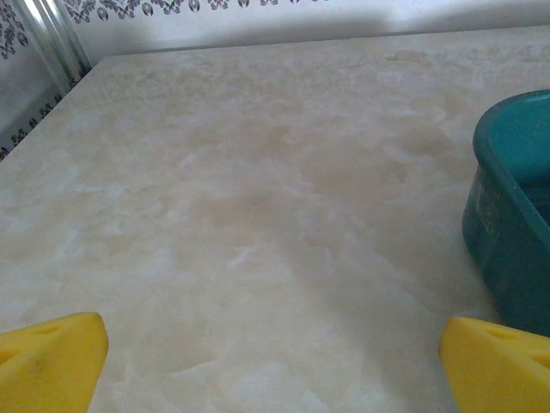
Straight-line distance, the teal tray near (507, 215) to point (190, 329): 146 millimeters.
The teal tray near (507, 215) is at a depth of 123 millimeters.
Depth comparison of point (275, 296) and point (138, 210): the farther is point (138, 210).
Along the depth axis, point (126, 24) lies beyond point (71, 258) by 215 millimeters.
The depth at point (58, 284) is 195 millimeters.
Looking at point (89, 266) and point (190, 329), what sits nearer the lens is point (190, 329).
